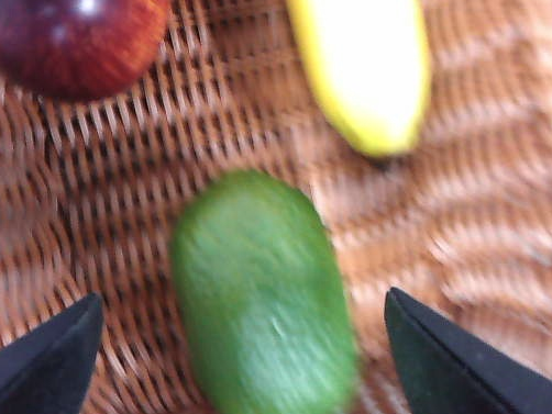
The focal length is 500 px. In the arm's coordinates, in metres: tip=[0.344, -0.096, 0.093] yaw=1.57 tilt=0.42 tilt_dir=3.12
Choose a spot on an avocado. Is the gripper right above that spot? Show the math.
Avocado: at (257, 282)
Where the gripper would land: (249, 297)
Offset right in the picture ≈ 0.002 m
Offset up in the picture ≈ 0.004 m
Picture right, in the arm's axes = (cos(yaw), sin(yaw)) = (cos(1.57), sin(1.57)) = (0.001, 1.000)
Picture up, in the arm's axes = (-sin(yaw), cos(yaw)) = (-1.000, 0.001)
Move = offset right × picture right + offset up × picture up = 0.002 × (0.001, 1.000) + 0.004 × (-1.000, 0.001) = (-0.004, 0.002) m
Goal = tip + move = (0.344, -0.096) + (-0.004, 0.002) = (0.340, -0.094) m
Length of the move = √((-0.004)² + 0.002²) = 0.004 m
Lined up (within 0.02 m)? 0.004 < 0.02, so yes
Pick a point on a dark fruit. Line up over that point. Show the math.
Dark fruit: at (59, 2)
Where the gripper would land: (249, 297)
Offset right in the picture ≈ -0.048 m
Offset up in the picture ≈ 0.077 m
Picture right, in the arm's axes = (cos(yaw), sin(yaw)) = (cos(1.57), sin(1.57)) = (0.001, 1.000)
Picture up, in the arm's axes = (-sin(yaw), cos(yaw)) = (-1.000, 0.001)
Move = offset right × picture right + offset up × picture up = -0.048 × (0.001, 1.000) + 0.077 × (-1.000, 0.001) = (-0.077, -0.048) m
Goal = tip + move = (0.344, -0.096) + (-0.077, -0.048) = (0.267, -0.144) m
Length of the move = √((-0.077)² + (-0.048)²) = 0.091 m
Lined up to begin with (within 0.02 m)? 0.091 ≥ 0.02, so no
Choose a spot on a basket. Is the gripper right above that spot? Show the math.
Basket: at (31, 203)
Where the gripper would land: (249, 297)
Offset right in the picture ≈ -0.075 m
Offset up in the picture ≈ 0.027 m
Picture right, in the arm's axes = (cos(yaw), sin(yaw)) = (cos(1.57), sin(1.57)) = (0.001, 1.000)
Picture up, in the arm's axes = (-sin(yaw), cos(yaw)) = (-1.000, 0.001)
Move = offset right × picture right + offset up × picture up = -0.075 × (0.001, 1.000) + 0.027 × (-1.000, 0.001) = (-0.027, -0.075) m
Goal = tip + move = (0.344, -0.096) + (-0.027, -0.075) = (0.317, -0.171) m
Length of the move = √((-0.027)² + (-0.075)²) = 0.080 m
Lined up (within 0.02 m)? 0.080 ≥ 0.02, so no
